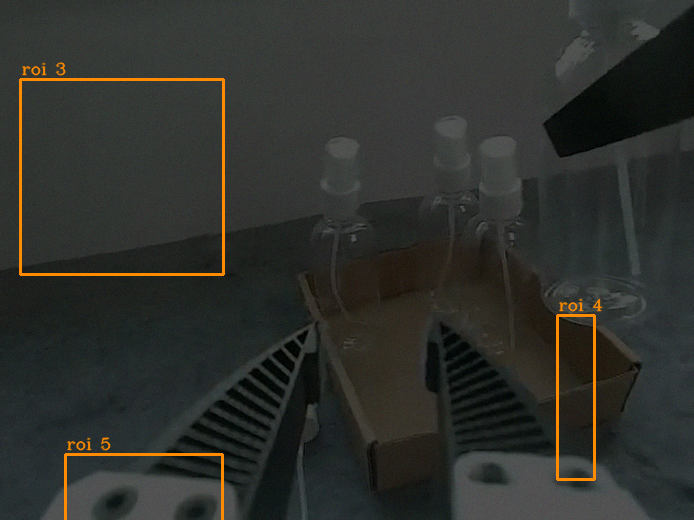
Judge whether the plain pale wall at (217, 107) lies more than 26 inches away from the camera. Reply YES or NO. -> NO
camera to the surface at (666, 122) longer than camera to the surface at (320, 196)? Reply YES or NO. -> NO
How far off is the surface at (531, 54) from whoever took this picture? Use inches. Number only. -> 18.0
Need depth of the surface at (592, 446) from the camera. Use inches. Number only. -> 10.3
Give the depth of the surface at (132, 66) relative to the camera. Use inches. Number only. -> 15.3
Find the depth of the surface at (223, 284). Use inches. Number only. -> 16.1
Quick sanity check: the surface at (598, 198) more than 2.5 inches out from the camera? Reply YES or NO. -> YES
